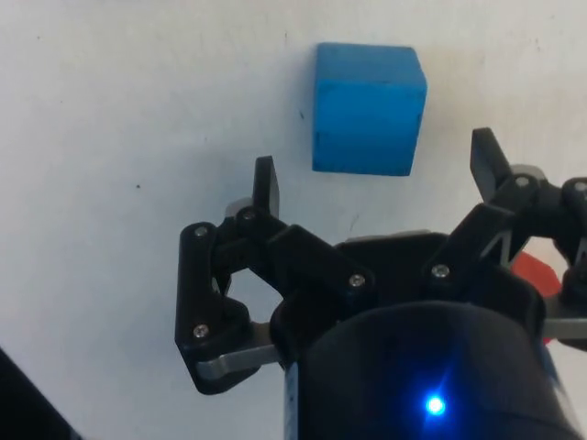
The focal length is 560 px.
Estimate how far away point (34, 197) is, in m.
0.357
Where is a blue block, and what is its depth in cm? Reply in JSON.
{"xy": [369, 109], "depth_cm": 25.8}
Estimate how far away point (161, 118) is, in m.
0.319
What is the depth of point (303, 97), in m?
0.309
